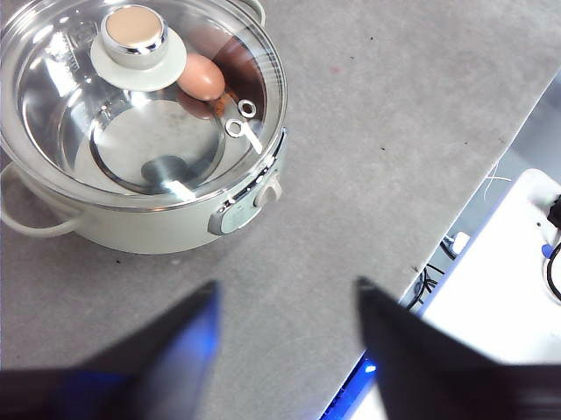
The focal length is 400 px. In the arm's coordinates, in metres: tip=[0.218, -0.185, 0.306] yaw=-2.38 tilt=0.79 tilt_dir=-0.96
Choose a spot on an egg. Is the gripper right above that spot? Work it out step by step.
Egg: pixel (202, 79)
Spot straight below the gripper: (242, 357)
Gap right in the image ≈ -0.059 m
Gap up in the image ≈ 0.265 m
Image right, in the arm's axes = (cos(yaw), sin(yaw)) = (cos(-2.38), sin(-2.38)) = (-0.724, -0.690)
Image up, in the arm's axes = (-sin(yaw), cos(yaw)) = (0.690, -0.724)
Move = gap right · image right + gap up · image up = -0.059 · (-0.724, -0.690) + 0.265 · (0.690, -0.724) = (0.226, -0.151) m
Goal = tip + move = (0.218, -0.185) + (0.226, -0.151) = (0.444, -0.336) m
Length of the move = √(0.226² + (-0.151)²) = 0.272 m
Lined up (within 0.02 m)? 0.272 ≥ 0.02, so no
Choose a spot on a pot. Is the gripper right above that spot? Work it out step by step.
Pot: pixel (145, 168)
Spot straight below the gripper: (242, 357)
Gap right in the image ≈ -0.116 m
Gap up in the image ≈ 0.189 m
Image right, in the arm's axes = (cos(yaw), sin(yaw)) = (cos(-2.38), sin(-2.38)) = (-0.724, -0.690)
Image up, in the arm's axes = (-sin(yaw), cos(yaw)) = (0.690, -0.724)
Move = gap right · image right + gap up · image up = -0.116 · (-0.724, -0.690) + 0.189 · (0.690, -0.724) = (0.214, -0.057) m
Goal = tip + move = (0.218, -0.185) + (0.214, -0.057) = (0.432, -0.242) m
Length of the move = √(0.214² + (-0.057)²) = 0.221 m
Lined up (within 0.02 m)? 0.221 ≥ 0.02, so no
